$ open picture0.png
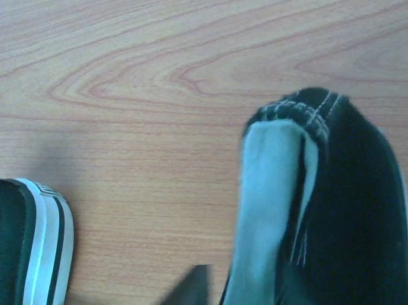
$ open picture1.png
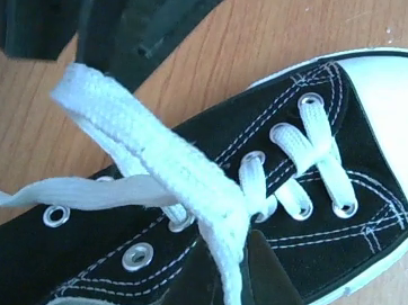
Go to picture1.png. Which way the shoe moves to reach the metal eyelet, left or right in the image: left.
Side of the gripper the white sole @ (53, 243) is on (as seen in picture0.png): left
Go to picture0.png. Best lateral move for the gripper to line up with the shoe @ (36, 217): left.
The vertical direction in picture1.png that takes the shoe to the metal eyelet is down.
